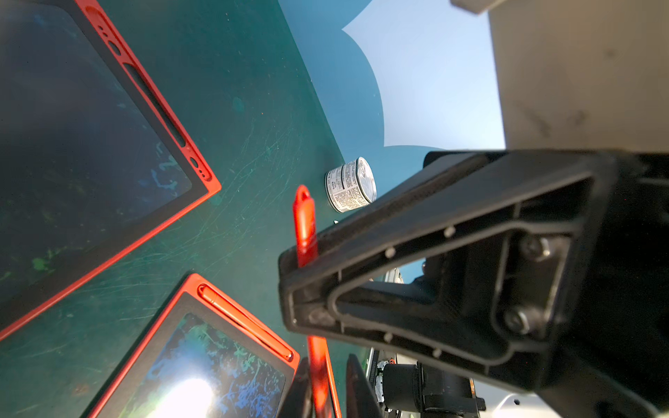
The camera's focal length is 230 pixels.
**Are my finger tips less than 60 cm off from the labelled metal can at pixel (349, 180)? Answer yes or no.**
yes

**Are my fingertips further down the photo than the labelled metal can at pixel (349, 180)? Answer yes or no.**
yes

